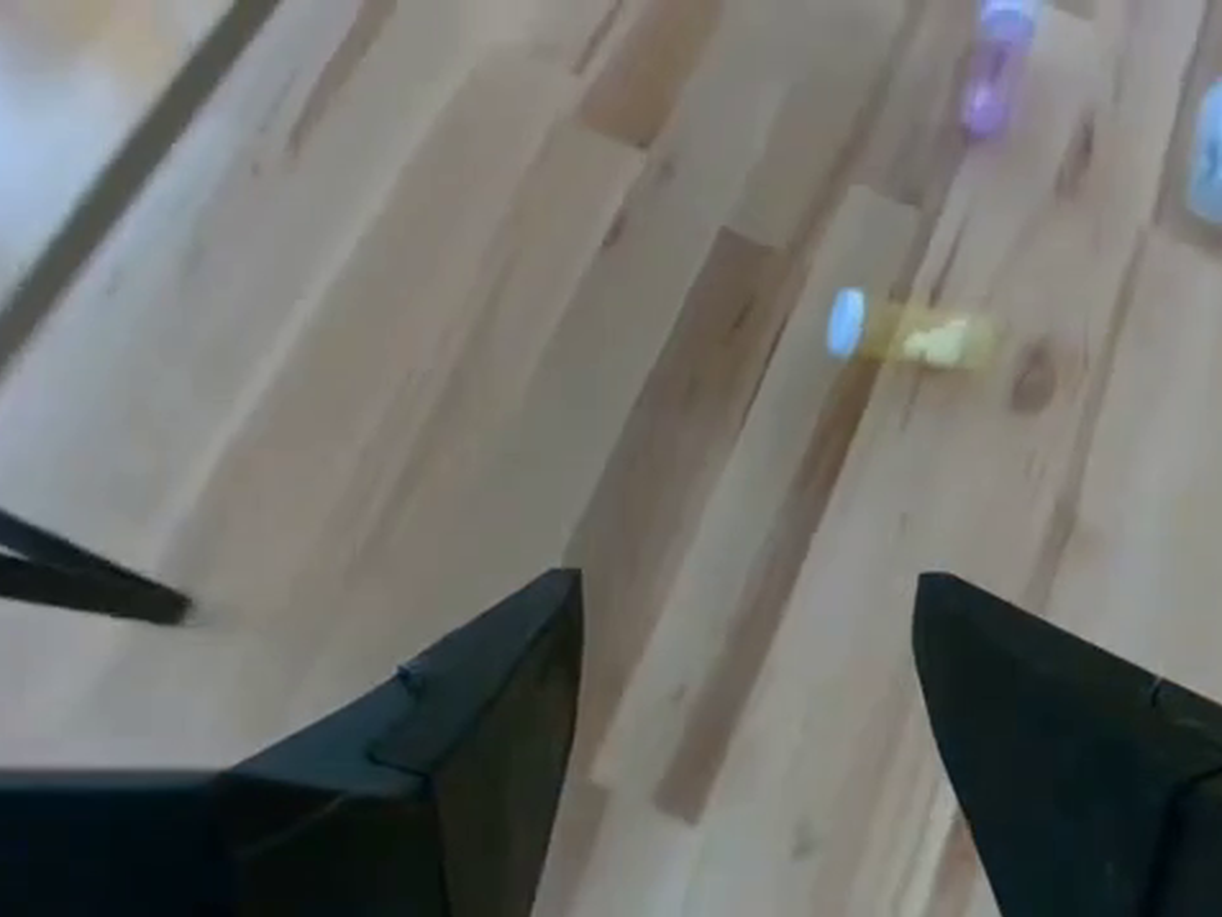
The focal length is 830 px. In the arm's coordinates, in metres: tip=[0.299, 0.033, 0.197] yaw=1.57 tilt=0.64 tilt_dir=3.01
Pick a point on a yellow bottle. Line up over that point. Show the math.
Yellow bottle: pixel (913, 336)
Going straight down, the gripper lands at: (661, 679)
Gap right in the image ≈ 0.109 m
Gap up in the image ≈ 0.146 m
Image right, in the arm's axes = (cos(yaw), sin(yaw)) = (cos(1.57), sin(1.57)) = (0.001, 1.000)
Image up, in the arm's axes = (-sin(yaw), cos(yaw)) = (-1.000, 0.001)
Move = gap right × image right + gap up × image up = 0.109 × (0.001, 1.000) + 0.146 × (-1.000, 0.001) = (-0.146, 0.109) m
Goal = tip + move = (0.299, 0.033) + (-0.146, 0.109) = (0.153, 0.142) m
Distance to move = √((-0.146)² + 0.109²) = 0.182 m
Lined up before the move (within 0.02 m)? 0.182 ≥ 0.02, so no
